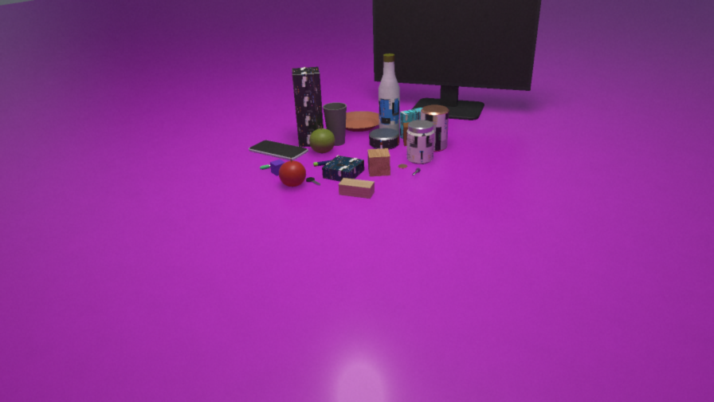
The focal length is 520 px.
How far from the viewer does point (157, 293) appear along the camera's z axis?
0.91 m

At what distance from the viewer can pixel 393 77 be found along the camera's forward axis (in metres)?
1.45

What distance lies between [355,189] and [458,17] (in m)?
0.72

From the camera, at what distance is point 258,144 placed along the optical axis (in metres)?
1.49

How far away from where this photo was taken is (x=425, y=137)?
130.8cm

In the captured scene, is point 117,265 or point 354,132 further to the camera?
point 354,132

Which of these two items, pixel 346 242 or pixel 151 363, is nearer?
pixel 151 363

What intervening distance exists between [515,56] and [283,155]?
0.76 meters

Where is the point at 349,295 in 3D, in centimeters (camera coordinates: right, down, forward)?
(-1.3, 15.9, 88.5)

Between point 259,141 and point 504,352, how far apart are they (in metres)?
1.00

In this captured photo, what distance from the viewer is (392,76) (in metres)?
1.45

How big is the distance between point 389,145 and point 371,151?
0.478 ft

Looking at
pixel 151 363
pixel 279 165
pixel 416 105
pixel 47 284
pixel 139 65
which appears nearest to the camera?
pixel 151 363

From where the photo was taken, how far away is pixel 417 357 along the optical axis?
754mm

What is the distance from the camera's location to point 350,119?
5.415 feet

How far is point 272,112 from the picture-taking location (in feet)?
5.80

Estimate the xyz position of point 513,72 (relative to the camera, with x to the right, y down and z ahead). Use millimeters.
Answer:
(476, -389, 1593)
